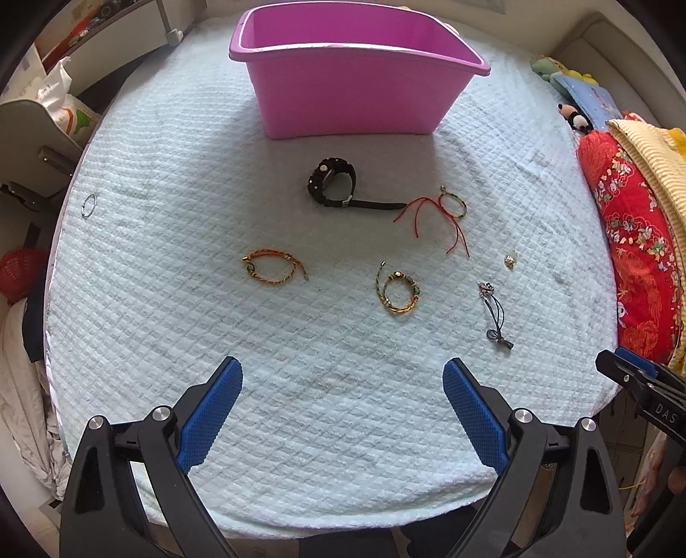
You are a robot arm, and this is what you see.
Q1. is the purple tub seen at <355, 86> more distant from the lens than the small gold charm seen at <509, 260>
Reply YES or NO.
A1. NO.

